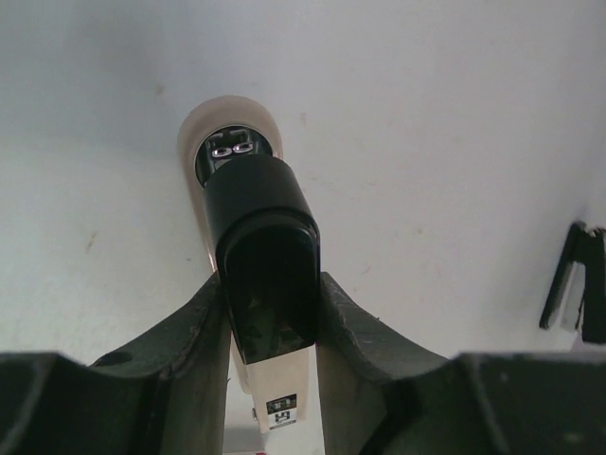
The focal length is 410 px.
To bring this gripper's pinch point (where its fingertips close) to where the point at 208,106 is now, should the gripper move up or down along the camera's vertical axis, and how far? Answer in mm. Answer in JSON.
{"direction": "up", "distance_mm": 60}

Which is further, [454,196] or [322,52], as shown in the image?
[454,196]

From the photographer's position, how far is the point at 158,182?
16.8 cm

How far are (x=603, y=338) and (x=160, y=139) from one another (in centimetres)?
57.7

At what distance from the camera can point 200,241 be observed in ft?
0.62

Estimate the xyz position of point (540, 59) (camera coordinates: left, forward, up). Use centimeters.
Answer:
(-19.2, 34.1, 13.7)

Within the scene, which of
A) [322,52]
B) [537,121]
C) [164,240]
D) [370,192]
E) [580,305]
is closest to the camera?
[164,240]

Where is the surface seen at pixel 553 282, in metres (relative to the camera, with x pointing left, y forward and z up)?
(-0.324, 0.546, -0.072)

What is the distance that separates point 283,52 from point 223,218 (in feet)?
0.39

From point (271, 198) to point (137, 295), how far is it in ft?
0.35

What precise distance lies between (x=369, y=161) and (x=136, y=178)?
5.50 inches

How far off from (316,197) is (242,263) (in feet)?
0.43

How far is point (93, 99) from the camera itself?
0.467 ft

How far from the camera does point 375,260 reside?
28.4 cm

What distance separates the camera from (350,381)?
7.8 cm

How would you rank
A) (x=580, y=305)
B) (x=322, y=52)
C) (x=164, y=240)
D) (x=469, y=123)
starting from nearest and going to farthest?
1. (x=164, y=240)
2. (x=322, y=52)
3. (x=469, y=123)
4. (x=580, y=305)

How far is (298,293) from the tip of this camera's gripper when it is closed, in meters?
0.04

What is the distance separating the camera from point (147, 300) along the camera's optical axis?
0.593 ft

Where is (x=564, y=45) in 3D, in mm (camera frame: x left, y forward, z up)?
(-224, 361, 156)

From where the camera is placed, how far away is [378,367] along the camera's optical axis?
6.4 cm

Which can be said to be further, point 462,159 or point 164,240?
point 462,159

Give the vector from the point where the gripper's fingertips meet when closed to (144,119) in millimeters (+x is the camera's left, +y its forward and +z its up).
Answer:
(51, 7, 61)

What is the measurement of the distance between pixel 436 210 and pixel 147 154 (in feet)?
0.73

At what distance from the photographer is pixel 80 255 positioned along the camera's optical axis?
0.512ft

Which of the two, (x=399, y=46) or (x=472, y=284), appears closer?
(x=399, y=46)

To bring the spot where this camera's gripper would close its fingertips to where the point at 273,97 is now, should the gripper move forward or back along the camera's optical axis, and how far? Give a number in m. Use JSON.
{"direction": "forward", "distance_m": 0.042}

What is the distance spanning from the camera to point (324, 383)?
0.388ft
